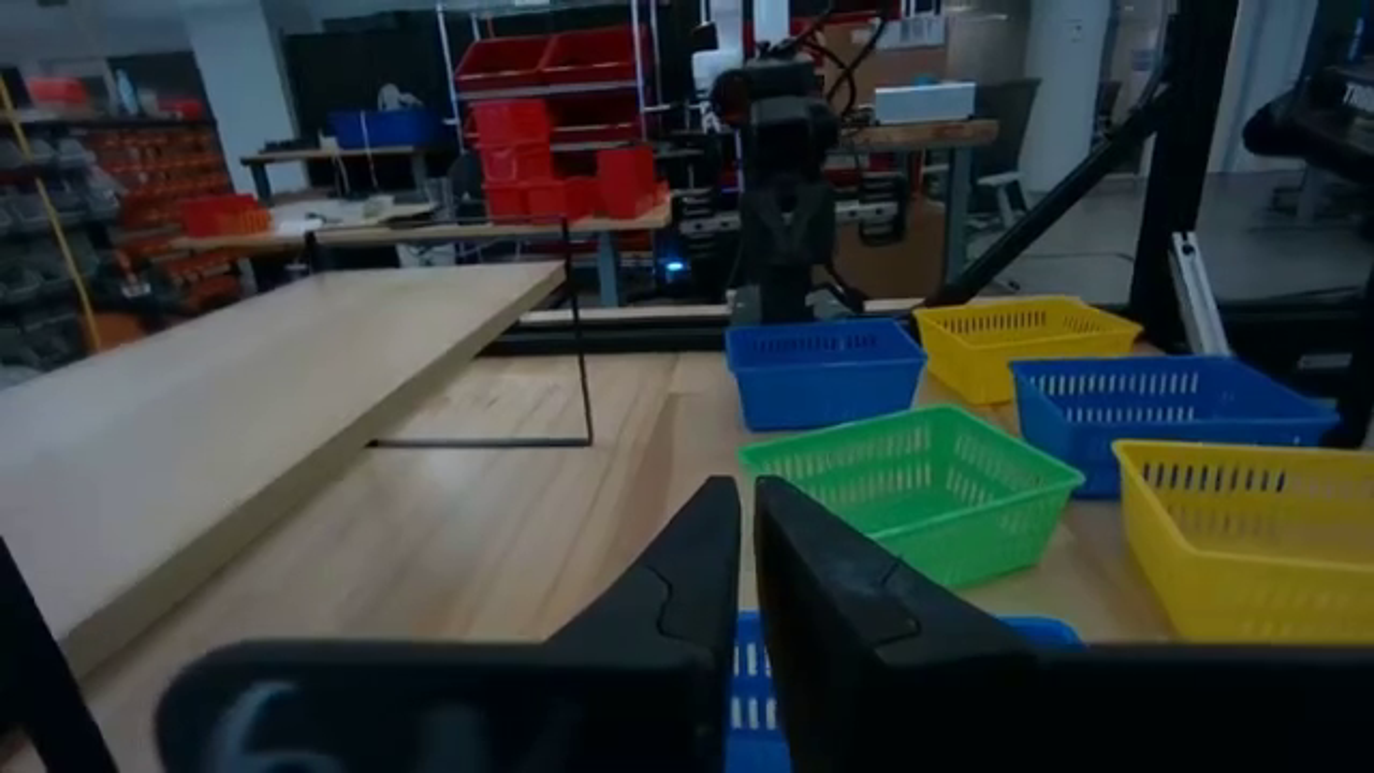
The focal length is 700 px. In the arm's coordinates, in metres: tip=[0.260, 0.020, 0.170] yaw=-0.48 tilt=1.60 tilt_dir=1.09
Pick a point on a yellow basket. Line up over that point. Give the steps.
Yellow basket: at (1248, 514)
Where the gripper would land: below the image
Gap right in the image ≈ 0.293 m
Gap up in the image ≈ 0.242 m
Image right, in the arm's axes = (cos(yaw), sin(yaw)) = (cos(-0.48), sin(-0.48)) = (0.887, -0.462)
Image up, in the arm's axes = (-sin(yaw), cos(yaw)) = (0.462, 0.887)
Move = gap right × image right + gap up × image up = 0.293 × (0.887, -0.462) + 0.242 × (0.462, 0.887) = (0.372, 0.079) m
Goal = tip + move = (0.260, 0.020) + (0.372, 0.079) = (0.632, 0.099) m
Length of the move = √(0.372² + 0.079²) = 0.380 m
Lined up to begin with (within 0.02 m)? 0.380 ≥ 0.02, so no
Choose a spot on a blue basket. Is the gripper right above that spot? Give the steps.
Blue basket: at (827, 374)
Where the gripper would land: below the image
Gap right in the image ≈ 0.092 m
Gap up in the image ≈ 0.422 m
Image right, in the arm's axes = (cos(yaw), sin(yaw)) = (cos(-0.48), sin(-0.48)) = (0.887, -0.462)
Image up, in the arm's axes = (-sin(yaw), cos(yaw)) = (0.462, 0.887)
Move = gap right × image right + gap up × image up = 0.092 × (0.887, -0.462) + 0.422 × (0.462, 0.887) = (0.277, 0.332) m
Goal = tip + move = (0.260, 0.020) + (0.277, 0.332) = (0.537, 0.352) m
Length of the move = √(0.277² + 0.332²) = 0.432 m
Lined up (within 0.02 m)? 0.432 ≥ 0.02, so no
